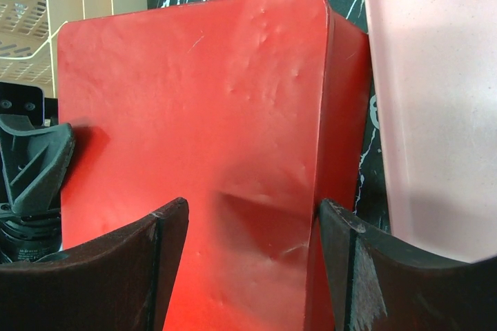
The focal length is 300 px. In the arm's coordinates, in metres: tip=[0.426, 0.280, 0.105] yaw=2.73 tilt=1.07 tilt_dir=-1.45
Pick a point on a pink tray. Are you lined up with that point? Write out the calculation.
Pink tray: pixel (467, 53)
Going straight down, the gripper lands at: (259, 202)
Offset right in the picture ≈ 0.080 m
Offset up in the picture ≈ 0.076 m
Picture right, in the arm's axes = (cos(yaw), sin(yaw)) = (cos(2.73), sin(2.73)) = (-0.916, 0.400)
Picture up, in the arm's axes = (-sin(yaw), cos(yaw)) = (-0.400, -0.916)
Move = offset right * picture right + offset up * picture up = 0.080 * (-0.916, 0.400) + 0.076 * (-0.400, -0.916) = (-0.104, -0.038) m
Goal = tip + move = (0.426, 0.280) + (-0.104, -0.038) = (0.322, 0.242) m
Length of the move = sqrt((-0.104)^2 + (-0.038)^2) = 0.111 m
Lined up (within 0.02 m)? 0.111 >= 0.02, so no
